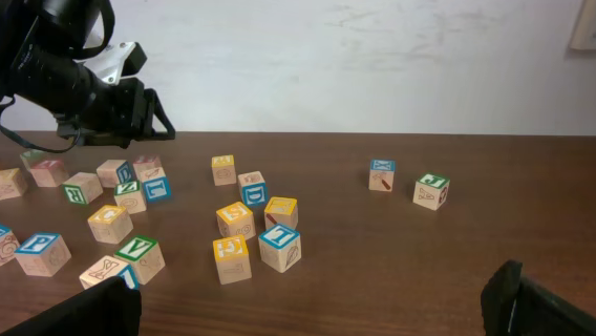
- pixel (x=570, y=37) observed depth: 513mm
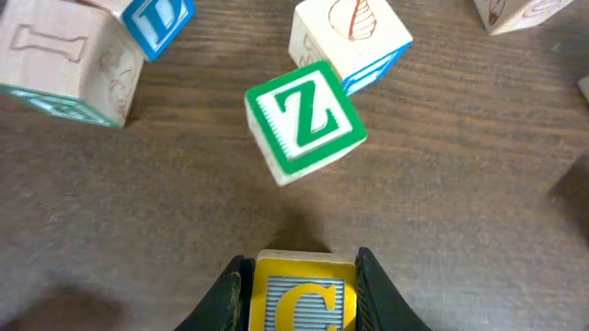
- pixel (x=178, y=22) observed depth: 123mm
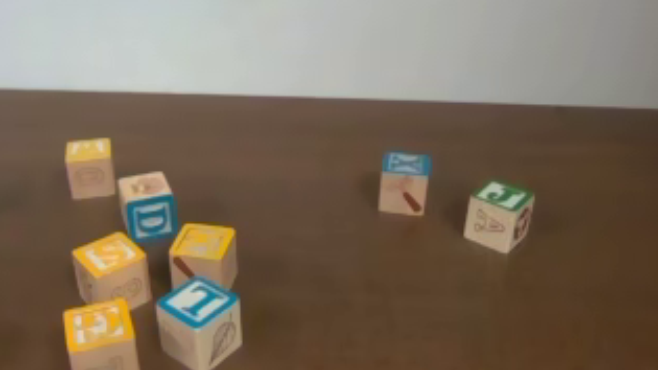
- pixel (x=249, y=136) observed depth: 555mm
